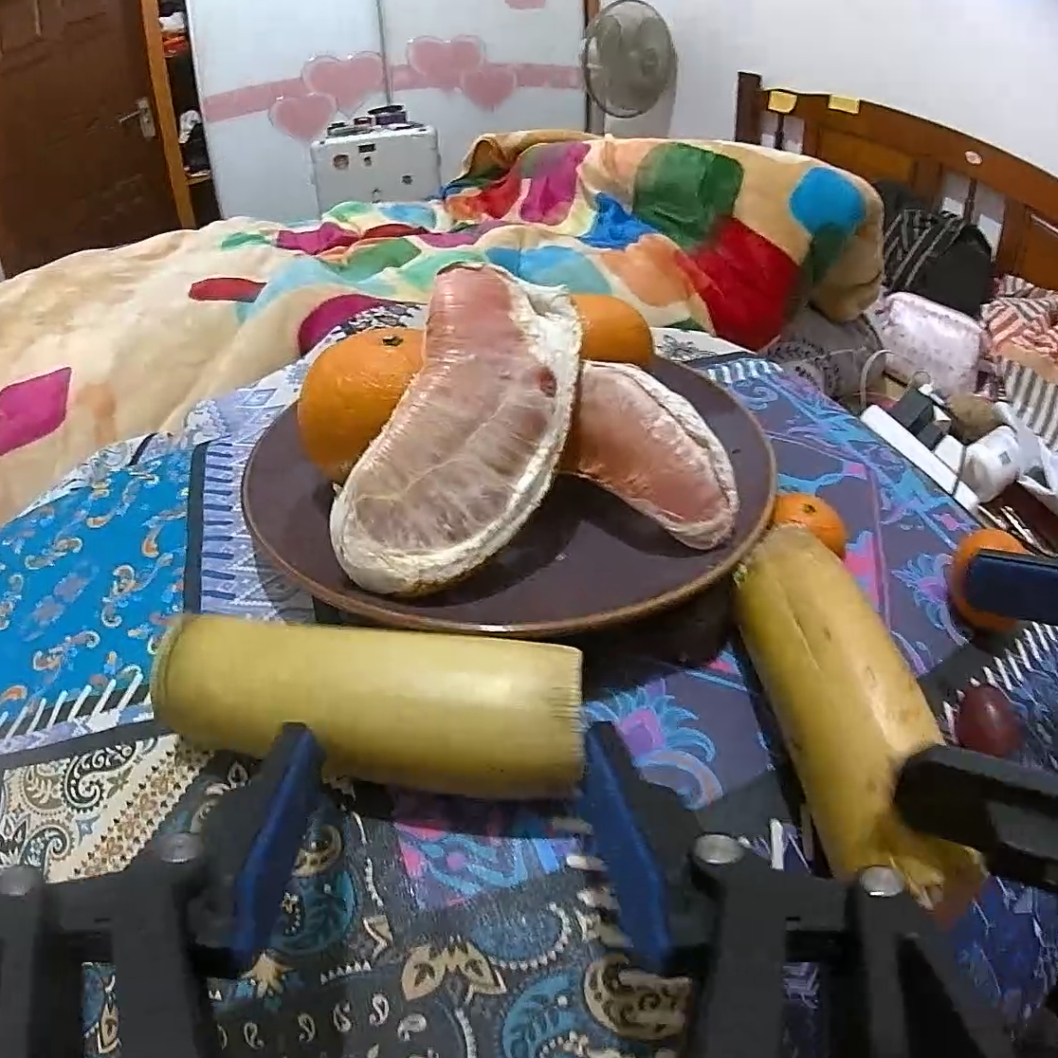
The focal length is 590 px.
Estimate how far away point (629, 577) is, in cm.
16.0
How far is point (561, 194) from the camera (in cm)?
69.8
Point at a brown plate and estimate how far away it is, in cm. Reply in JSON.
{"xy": [589, 564], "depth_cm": 17.1}
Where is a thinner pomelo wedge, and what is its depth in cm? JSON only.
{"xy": [462, 462], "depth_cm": 15.7}
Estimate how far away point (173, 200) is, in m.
1.418
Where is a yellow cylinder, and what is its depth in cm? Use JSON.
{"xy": [446, 714], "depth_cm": 11.7}
